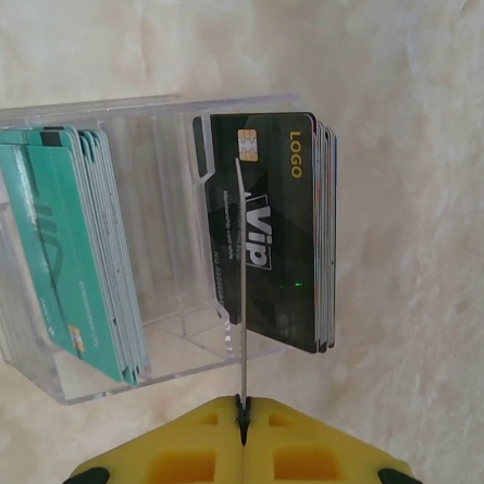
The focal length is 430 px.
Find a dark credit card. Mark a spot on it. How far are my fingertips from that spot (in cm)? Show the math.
Where the fingertips would meet: at (245, 421), depth ~ 9.3 cm
Dark credit card: at (272, 144), depth ~ 14.5 cm
Ahead = object depth - fingertip depth = 14.5 - 9.3 = 5.2 cm
Right of the fingertips ~ 0.9 cm
Down from the fingertips ~ -7.5 cm
Straight-line distance = sqrt(ahead**2 + right**2 + down**2) = sqrt(5.2**2 + 0.9**2 + (-7.5)**2) = 9.2 cm
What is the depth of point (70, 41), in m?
0.164
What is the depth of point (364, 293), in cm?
29.0
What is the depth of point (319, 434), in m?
0.074
